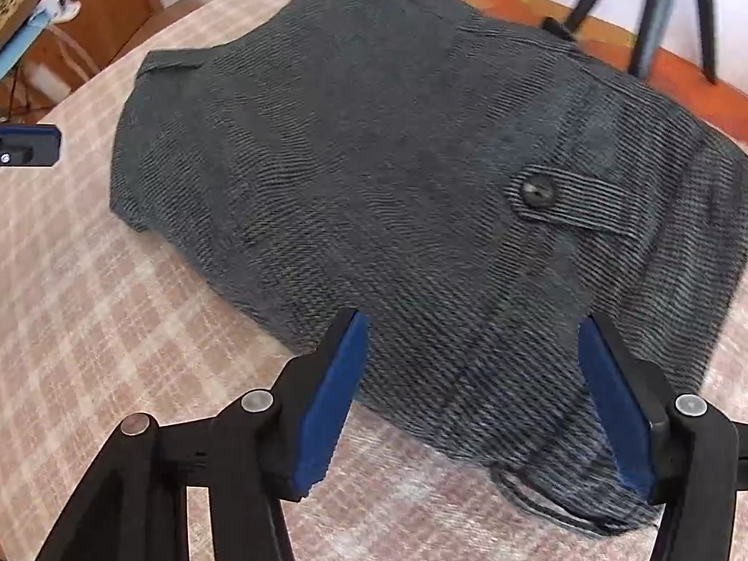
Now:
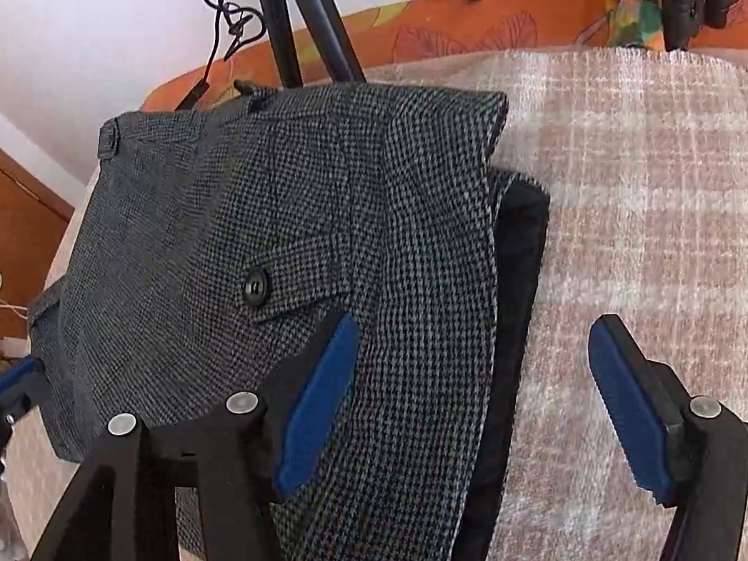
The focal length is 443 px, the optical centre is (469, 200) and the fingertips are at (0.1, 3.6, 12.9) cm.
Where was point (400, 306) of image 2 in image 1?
[671, 267]
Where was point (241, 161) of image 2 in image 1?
[546, 86]
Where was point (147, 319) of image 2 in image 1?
[356, 147]
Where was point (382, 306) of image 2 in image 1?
[656, 260]
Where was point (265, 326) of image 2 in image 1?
[536, 225]
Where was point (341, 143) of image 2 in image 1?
[655, 134]
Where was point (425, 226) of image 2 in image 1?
[704, 226]
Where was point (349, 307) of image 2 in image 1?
[629, 249]
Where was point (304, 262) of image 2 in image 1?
[597, 197]
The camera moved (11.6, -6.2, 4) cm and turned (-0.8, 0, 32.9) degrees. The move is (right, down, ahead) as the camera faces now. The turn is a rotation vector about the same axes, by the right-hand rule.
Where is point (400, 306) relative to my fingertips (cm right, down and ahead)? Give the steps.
Match in image 1: (671, 267)
Lens distortion: too large to triangulate
Depth by eye ≈ 14.1 cm
Right of the camera ≈ -2.3 cm
Down from the camera ≈ 3.5 cm
Offset = (right, down, depth) - fingertips = (-2.3, 3.5, 14.1) - (0.1, 3.6, 12.9) = (-2.4, -0.1, 1.2) cm
Would closing now pinch that exact spot? maybe
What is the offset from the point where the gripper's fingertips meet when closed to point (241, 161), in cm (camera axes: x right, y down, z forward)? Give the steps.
Match in image 1: (546, 86)
Lens distortion: too large to triangulate
Depth by eye ≈ 19.4 cm
Right of the camera ≈ -11.0 cm
Down from the camera ≈ -1.9 cm
Offset = (right, down, depth) - fingertips = (-11.0, -1.9, 19.4) - (0.1, 3.6, 12.9) = (-11.1, -5.5, 6.5) cm
Would closing now pinch that exact spot? no
